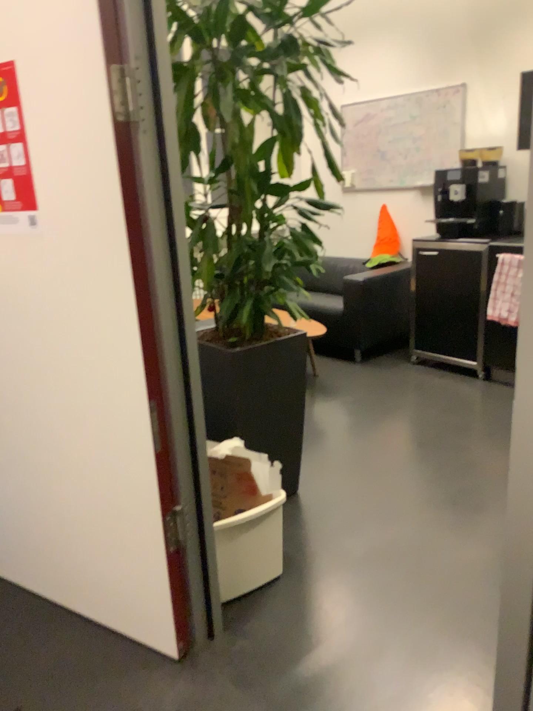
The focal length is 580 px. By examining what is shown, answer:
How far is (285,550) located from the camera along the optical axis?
2195 millimetres

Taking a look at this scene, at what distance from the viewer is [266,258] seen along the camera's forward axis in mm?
2178

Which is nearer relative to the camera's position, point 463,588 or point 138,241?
point 138,241

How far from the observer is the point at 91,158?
138 centimetres

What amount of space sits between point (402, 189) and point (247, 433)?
3095 millimetres

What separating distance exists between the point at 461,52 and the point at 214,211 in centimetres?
288

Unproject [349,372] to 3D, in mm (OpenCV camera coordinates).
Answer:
(600, 174, 4148)

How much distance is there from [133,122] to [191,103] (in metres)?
0.84

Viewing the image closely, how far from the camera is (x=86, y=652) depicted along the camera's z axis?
1773mm

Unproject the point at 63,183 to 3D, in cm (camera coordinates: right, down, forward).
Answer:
(-50, -41, 145)

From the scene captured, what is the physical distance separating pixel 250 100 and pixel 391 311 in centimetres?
266

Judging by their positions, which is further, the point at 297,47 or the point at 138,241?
the point at 297,47

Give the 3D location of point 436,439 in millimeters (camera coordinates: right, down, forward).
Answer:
(894, 478, 3061)

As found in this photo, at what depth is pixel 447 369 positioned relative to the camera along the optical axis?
4086 mm

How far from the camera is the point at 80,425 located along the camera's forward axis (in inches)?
66.3

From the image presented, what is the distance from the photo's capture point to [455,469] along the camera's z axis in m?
2.74

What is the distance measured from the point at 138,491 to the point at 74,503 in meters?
0.31

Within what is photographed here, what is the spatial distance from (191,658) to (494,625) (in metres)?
0.92

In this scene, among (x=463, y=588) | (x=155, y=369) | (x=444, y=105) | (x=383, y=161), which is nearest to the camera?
(x=155, y=369)

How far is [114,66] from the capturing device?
1317 mm

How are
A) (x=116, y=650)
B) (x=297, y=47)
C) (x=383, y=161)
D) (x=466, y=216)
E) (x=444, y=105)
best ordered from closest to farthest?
(x=116, y=650) → (x=297, y=47) → (x=466, y=216) → (x=444, y=105) → (x=383, y=161)

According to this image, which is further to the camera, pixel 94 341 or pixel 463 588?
pixel 463 588

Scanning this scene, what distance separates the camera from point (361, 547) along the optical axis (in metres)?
2.20
